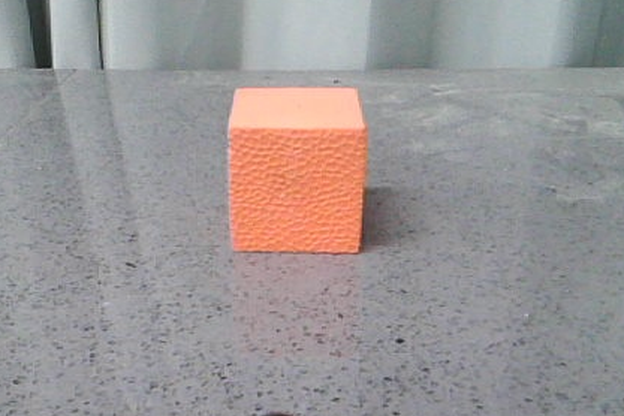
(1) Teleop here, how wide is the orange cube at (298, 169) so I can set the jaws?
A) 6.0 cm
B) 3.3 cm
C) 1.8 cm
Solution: A) 6.0 cm
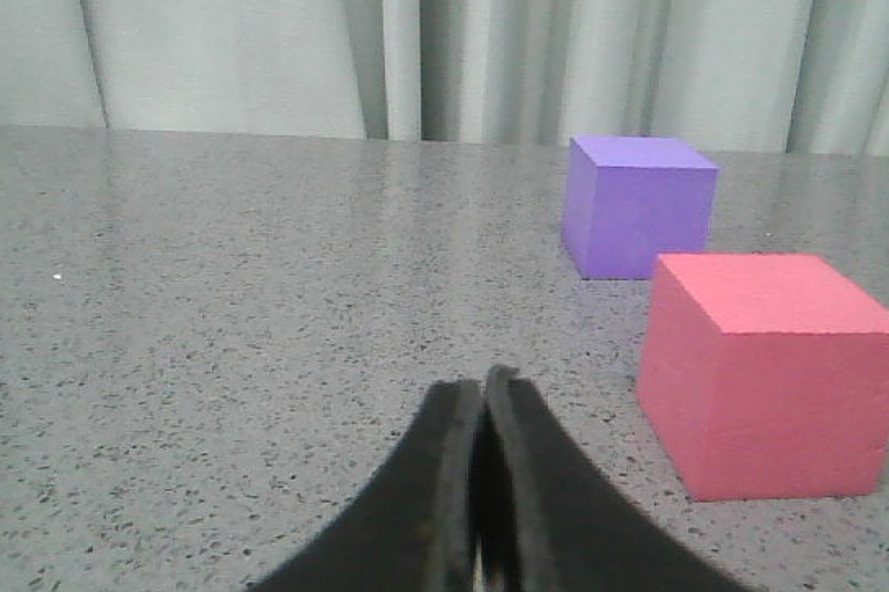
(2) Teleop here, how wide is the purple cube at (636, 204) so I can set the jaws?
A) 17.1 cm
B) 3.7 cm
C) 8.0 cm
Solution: C) 8.0 cm
